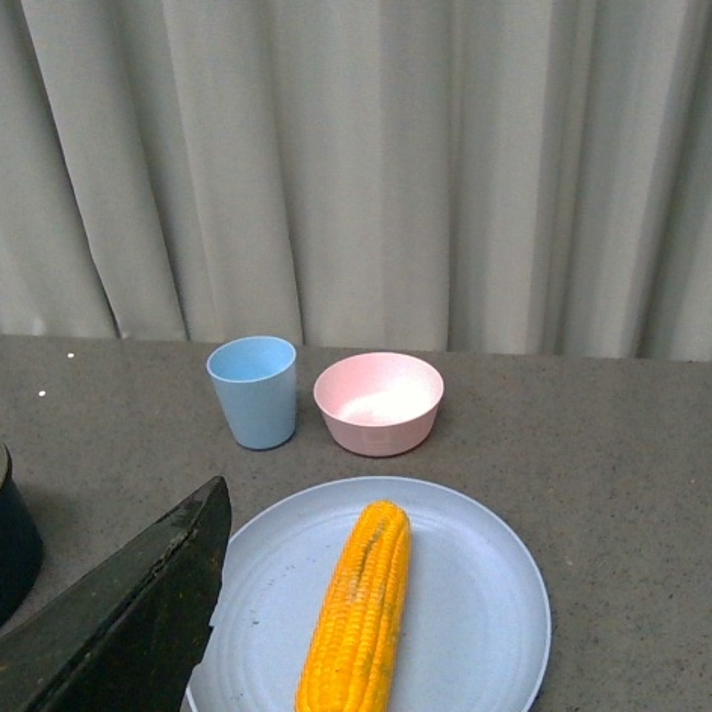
how much do we shift the wrist sideways to center the fingers on the corn @ (346, 674)
In millimeters, please. left by 45 mm
If the hand keeps moving straight where it points, how far until the fingertips are level with the corn @ (346, 674)? In millimeters, please. 111 mm
